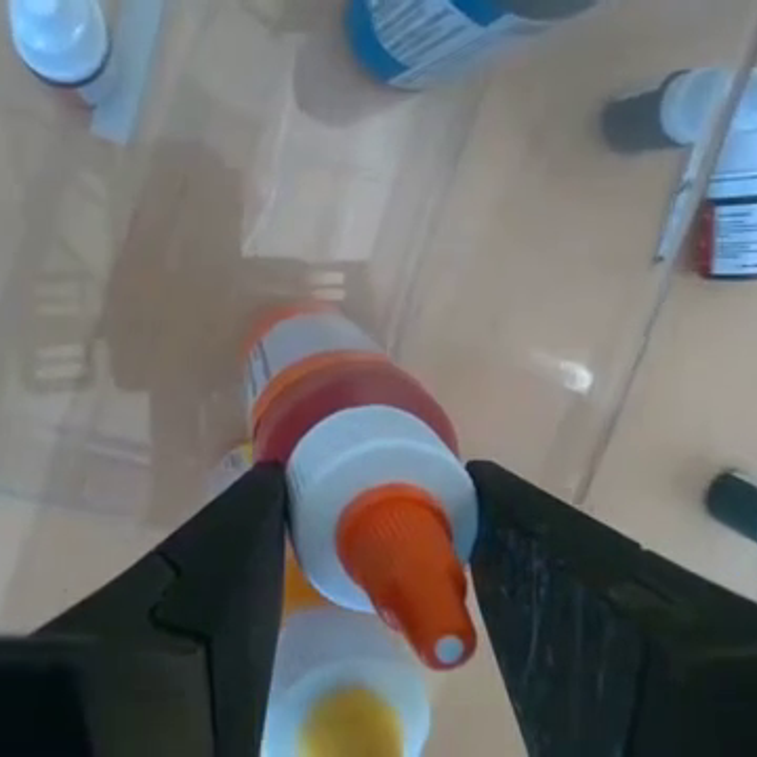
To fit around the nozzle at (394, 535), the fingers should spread 12 mm.
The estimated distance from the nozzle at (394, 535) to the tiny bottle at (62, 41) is 108 mm.
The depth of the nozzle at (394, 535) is 84 mm.
